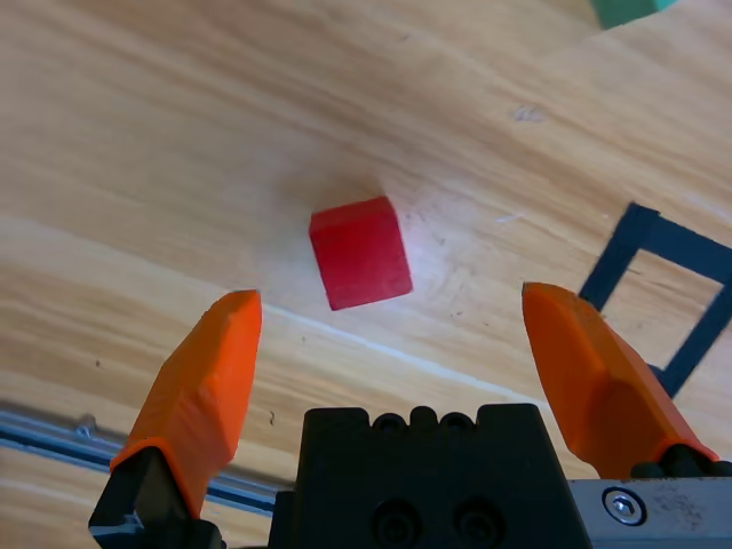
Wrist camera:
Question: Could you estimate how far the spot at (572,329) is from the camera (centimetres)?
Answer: Approx. 11.0 centimetres.

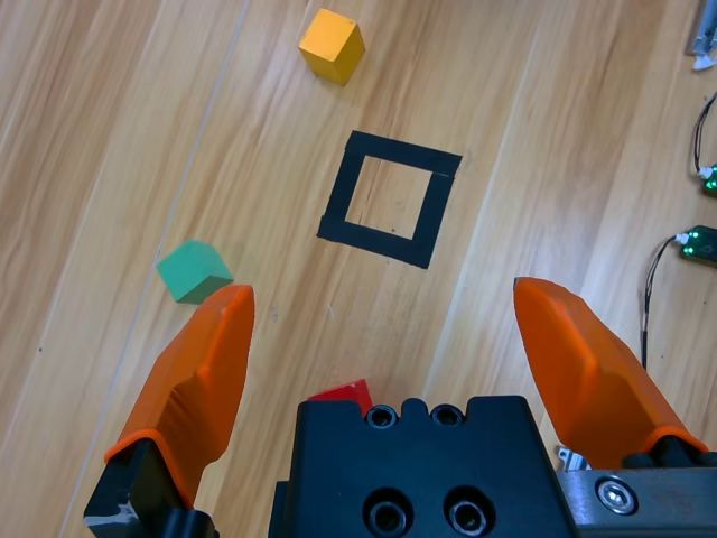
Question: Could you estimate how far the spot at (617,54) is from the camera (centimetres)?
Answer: Approx. 35.4 centimetres.

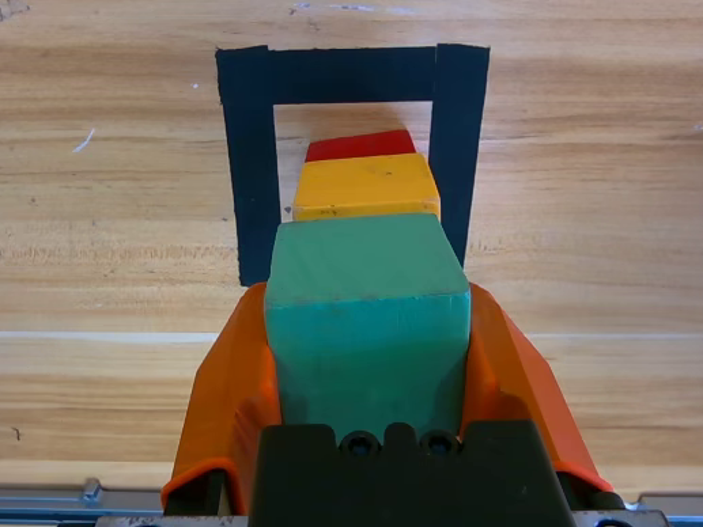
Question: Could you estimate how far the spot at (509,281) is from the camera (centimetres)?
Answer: Approx. 24.8 centimetres.

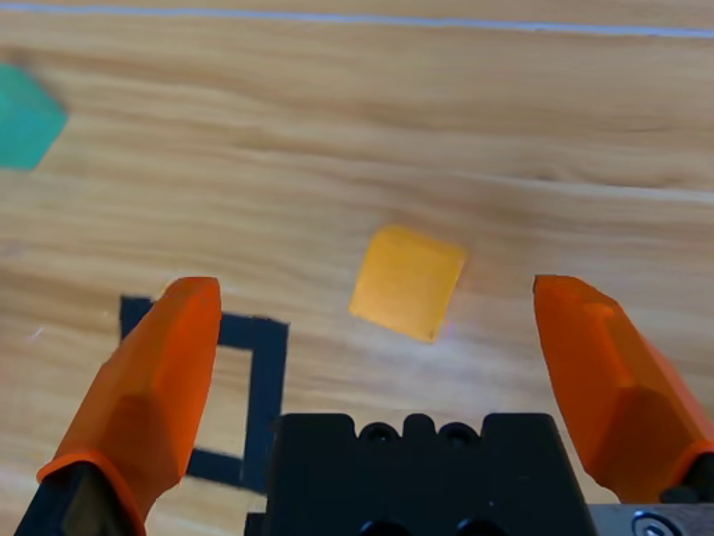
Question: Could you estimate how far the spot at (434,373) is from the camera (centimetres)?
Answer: Approx. 27.3 centimetres.

